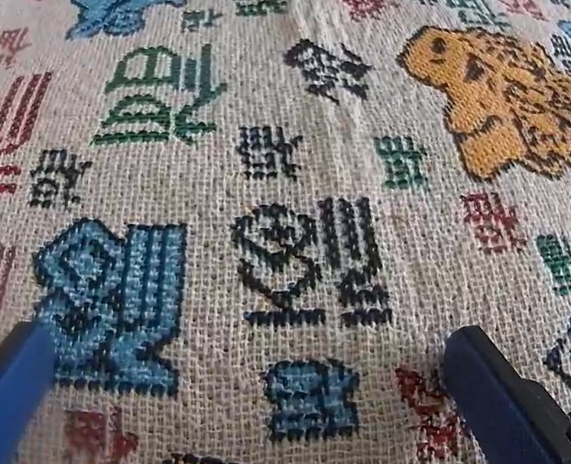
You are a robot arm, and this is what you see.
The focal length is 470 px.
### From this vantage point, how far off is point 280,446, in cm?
Around 10.2 cm.

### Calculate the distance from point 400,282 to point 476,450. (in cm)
Around 5.0 cm.

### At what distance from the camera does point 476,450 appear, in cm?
Around 10.2 cm.

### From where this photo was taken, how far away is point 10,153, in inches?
Around 5.6 in.

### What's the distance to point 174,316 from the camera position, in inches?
Around 4.6 in.

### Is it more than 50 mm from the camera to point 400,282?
Yes.

